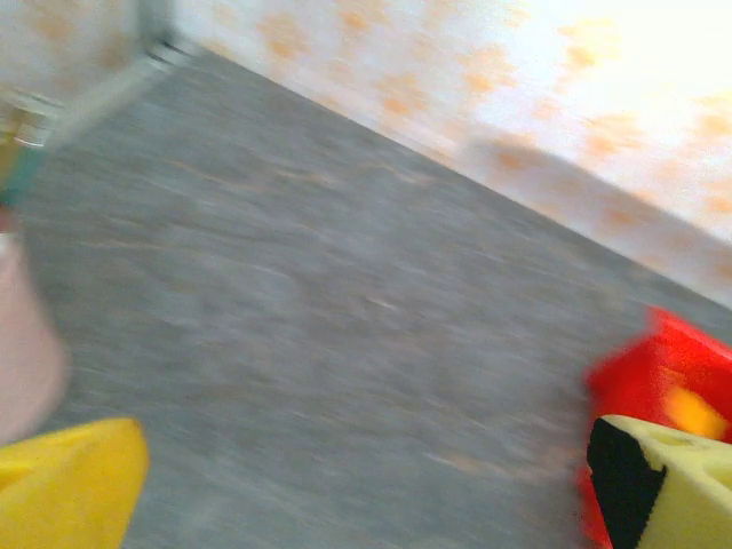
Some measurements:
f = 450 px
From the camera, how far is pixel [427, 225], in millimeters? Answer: Depth: 434 millimeters.
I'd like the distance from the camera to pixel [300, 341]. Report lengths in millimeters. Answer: Roughly 318 millimeters from the viewpoint.
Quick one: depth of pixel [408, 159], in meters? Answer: Depth: 0.49 meters.
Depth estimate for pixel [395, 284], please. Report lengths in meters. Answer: Estimated at 0.38 meters.
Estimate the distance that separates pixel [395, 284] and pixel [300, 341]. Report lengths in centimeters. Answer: About 10 centimeters apart.
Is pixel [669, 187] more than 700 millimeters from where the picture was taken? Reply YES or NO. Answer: NO.
